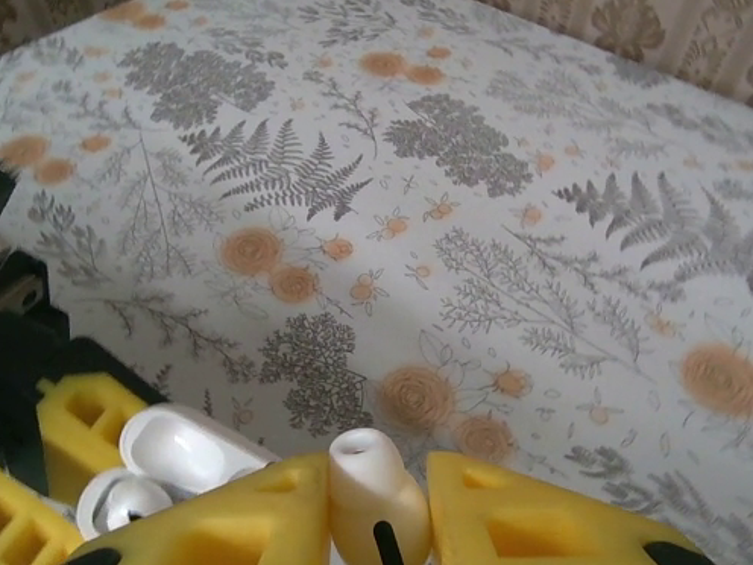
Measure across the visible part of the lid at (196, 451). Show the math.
Actual size ≈ 2.0 cm
Endpoints: (183, 489), (209, 418)
Size in the image = √((209 − 183)² + (489 − 418)²) = 76 px
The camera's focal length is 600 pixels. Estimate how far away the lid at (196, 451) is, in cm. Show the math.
Depth = focal length × actual size / size in the image = 600 × 2.0 / 76 = 15.8 cm
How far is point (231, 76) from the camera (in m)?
0.52
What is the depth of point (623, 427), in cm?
31.1
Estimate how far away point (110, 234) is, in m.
0.40
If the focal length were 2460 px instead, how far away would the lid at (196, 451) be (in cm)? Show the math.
Depth = focal length × actual size / size in the image = 2460 × 2.0 / 76 = 64.7 cm
